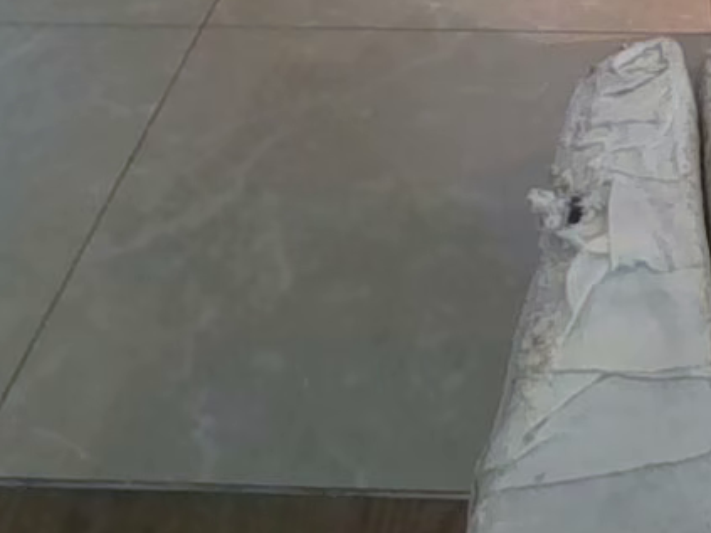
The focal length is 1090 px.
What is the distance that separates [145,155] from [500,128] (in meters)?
0.370

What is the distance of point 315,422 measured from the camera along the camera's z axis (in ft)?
3.046

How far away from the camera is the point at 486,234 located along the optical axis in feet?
3.429

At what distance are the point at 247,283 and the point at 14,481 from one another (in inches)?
9.68

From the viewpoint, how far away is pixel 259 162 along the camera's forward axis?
1168 millimetres

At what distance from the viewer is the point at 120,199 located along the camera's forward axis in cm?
116.1

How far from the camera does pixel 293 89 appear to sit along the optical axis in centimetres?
125.1

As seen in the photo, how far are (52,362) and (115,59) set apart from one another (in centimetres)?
45.5

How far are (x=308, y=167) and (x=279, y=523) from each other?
406 mm

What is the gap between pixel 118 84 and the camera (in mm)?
1301

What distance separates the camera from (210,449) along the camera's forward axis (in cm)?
92.8

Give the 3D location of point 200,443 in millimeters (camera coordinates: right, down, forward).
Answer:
(-115, 138, 936)

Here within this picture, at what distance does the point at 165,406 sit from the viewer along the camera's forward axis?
3.171 ft

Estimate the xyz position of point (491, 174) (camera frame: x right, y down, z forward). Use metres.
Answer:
(0.139, -0.093, 1.102)

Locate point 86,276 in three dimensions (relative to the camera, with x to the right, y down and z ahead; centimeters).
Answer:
(-23.8, 0.6, 108.9)

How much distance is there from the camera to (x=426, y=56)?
1.260 meters
